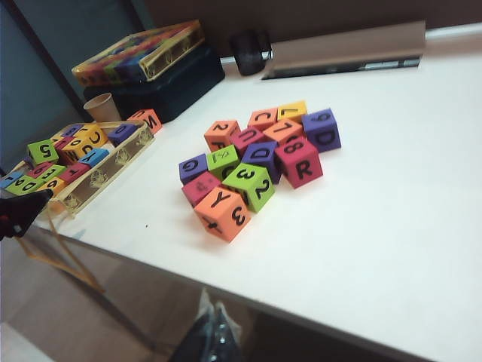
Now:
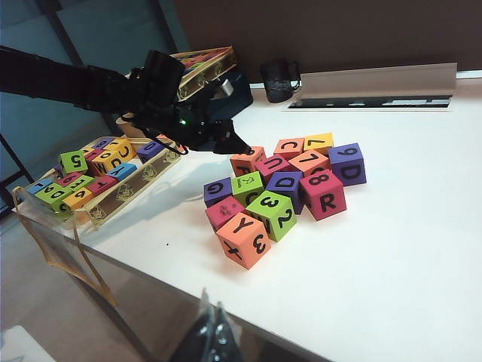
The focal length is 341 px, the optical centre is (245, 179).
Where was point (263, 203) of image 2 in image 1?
[239, 176]
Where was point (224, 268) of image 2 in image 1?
[205, 243]
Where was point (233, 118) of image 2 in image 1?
[205, 95]
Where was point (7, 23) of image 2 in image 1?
out of view
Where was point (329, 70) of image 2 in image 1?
[299, 38]
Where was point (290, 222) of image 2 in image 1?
[268, 193]
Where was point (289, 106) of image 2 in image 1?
[262, 78]
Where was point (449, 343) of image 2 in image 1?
[427, 293]
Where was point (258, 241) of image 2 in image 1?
[237, 214]
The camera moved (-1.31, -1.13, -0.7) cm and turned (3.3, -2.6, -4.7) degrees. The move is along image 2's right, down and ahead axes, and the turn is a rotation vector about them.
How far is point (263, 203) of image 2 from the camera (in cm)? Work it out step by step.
In image 1: (239, 176)
Lens distortion: small
Without the rotation = (239, 176) rotated by (-3.3, 2.6, 4.7) degrees = (254, 196)
Disparity in x = 254 - 263 = -9 px, too small to triangulate
Depth by eye: about 51.7 cm
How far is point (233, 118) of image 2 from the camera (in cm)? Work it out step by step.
In image 1: (205, 95)
Lens distortion: small
Without the rotation = (205, 95) rotated by (-3.3, 2.6, 4.7) degrees = (227, 114)
Disparity in x = 227 - 233 = -6 px, too small to triangulate
Depth by eye: about 95.9 cm
